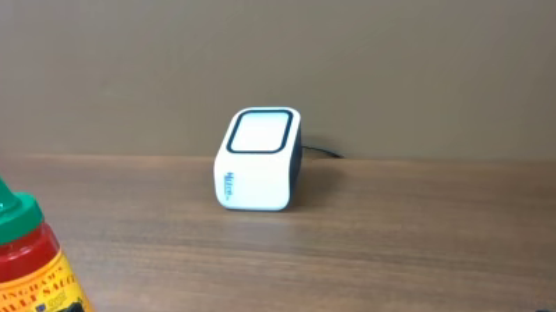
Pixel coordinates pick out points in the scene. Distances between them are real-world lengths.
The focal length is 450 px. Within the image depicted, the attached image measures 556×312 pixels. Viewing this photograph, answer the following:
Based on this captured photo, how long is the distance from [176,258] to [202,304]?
0.08m

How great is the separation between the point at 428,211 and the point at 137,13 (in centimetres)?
46.9

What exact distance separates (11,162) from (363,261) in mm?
627

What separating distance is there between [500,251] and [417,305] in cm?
11.4

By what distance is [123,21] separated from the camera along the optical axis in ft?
2.14

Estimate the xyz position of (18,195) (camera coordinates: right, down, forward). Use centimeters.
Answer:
(-14.0, 2.2, 25.3)

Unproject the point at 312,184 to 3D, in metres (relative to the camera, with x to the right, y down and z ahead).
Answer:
(0.046, 0.037, 0.578)

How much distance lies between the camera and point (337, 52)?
590 mm

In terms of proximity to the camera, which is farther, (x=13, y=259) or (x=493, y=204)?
(x=493, y=204)

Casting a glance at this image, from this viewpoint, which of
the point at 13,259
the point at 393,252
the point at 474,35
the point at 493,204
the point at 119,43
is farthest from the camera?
the point at 119,43

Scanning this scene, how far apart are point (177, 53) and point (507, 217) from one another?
477mm

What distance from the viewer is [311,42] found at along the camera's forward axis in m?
0.59

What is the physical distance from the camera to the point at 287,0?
0.58m

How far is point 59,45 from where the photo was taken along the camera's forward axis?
2.283 ft

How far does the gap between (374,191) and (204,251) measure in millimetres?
215

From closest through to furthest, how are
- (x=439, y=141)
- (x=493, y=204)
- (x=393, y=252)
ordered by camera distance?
(x=393, y=252) → (x=493, y=204) → (x=439, y=141)

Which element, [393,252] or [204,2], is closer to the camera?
[393,252]

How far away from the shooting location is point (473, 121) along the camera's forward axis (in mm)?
579

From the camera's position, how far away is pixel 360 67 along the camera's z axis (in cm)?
59.0

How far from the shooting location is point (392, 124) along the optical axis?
610mm

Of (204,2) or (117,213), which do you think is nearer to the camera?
(117,213)

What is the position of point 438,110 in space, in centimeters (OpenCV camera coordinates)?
(21.2, -6.0, 58.5)

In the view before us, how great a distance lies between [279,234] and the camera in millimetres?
478
